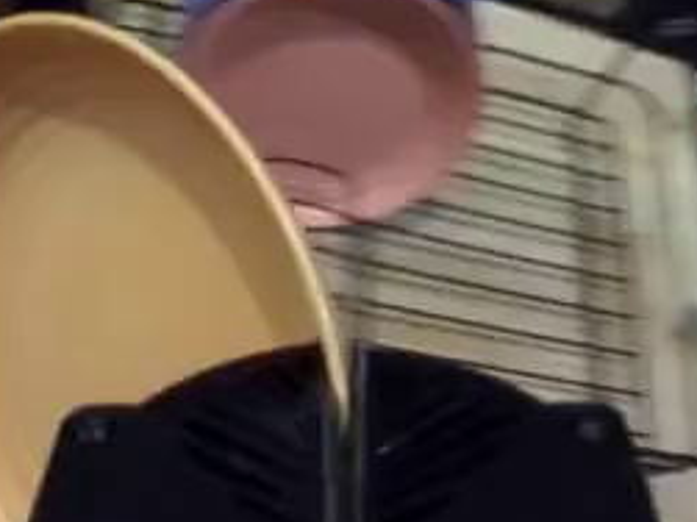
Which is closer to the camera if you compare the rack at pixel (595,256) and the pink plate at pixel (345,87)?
the pink plate
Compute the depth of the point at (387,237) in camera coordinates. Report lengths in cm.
65.2 cm
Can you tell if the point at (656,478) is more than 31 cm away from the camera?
yes
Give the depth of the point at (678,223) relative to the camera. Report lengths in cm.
72.8 cm
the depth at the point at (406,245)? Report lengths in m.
0.655 m
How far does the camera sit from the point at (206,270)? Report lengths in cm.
22.0 cm
